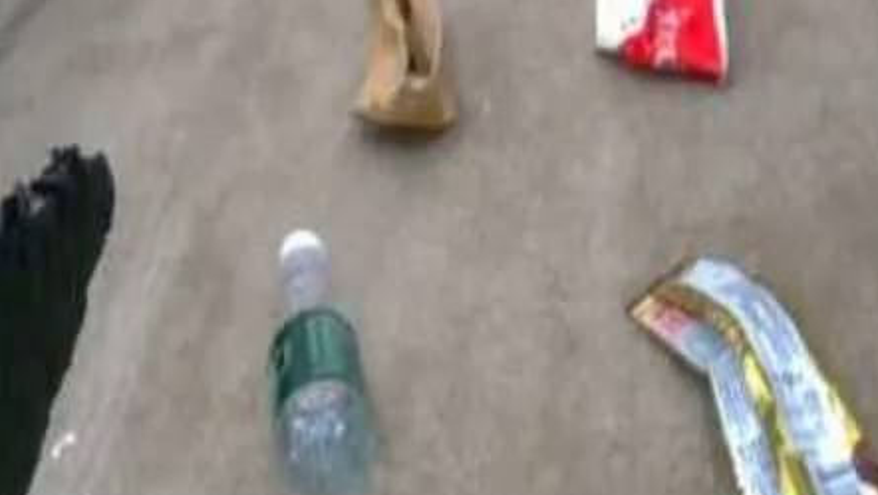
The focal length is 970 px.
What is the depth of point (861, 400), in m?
0.540
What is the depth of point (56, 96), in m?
1.009
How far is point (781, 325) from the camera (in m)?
0.551
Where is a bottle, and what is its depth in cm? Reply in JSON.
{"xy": [320, 400], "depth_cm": 55.8}
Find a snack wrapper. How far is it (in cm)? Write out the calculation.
Location: (777, 432)
Edges: (725, 453), (842, 394)
Size in pixels = sqrt((842 - 725)^2 + (453 - 394)^2) = 131 px
Actual size: about 7.0 cm
Distance = focal length * actual size / size in pixels = 970 * 7.0 / 131 = 51.8 cm
